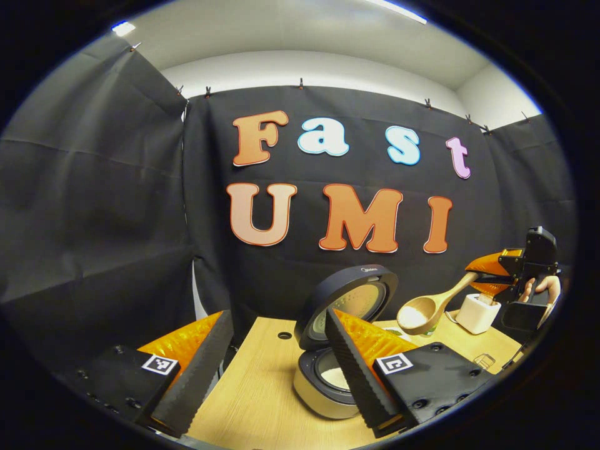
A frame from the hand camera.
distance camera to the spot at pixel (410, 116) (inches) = 31.7
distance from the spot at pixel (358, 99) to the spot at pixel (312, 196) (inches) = 26.1
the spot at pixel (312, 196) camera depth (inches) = 33.1
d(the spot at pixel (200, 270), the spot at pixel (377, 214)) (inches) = 35.9
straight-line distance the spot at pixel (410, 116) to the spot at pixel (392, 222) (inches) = 26.4
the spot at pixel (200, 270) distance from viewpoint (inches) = 36.1
